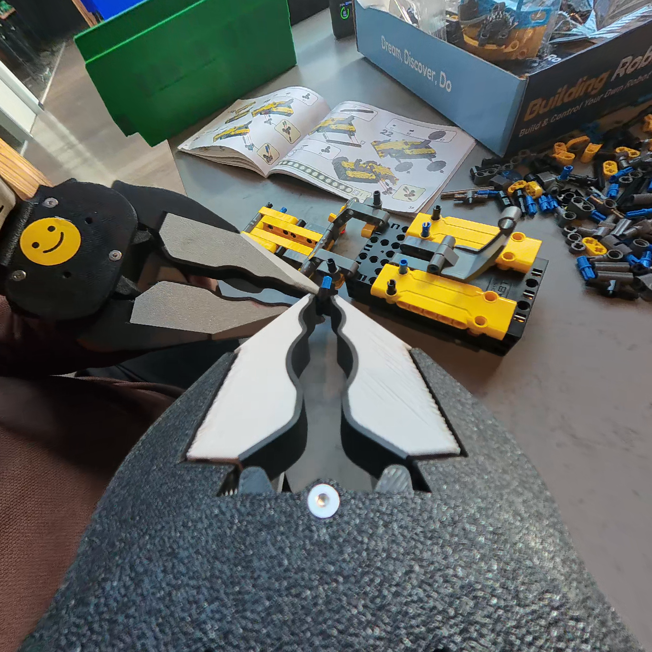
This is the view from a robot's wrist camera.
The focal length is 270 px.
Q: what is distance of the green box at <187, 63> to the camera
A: 14.3 inches
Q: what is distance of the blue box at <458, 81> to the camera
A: 9.5 inches
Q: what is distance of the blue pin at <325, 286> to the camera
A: 5.9 inches
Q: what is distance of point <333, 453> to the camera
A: 6.2 inches
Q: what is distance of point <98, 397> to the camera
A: 8.3 inches
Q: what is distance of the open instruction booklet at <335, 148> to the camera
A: 11.0 inches
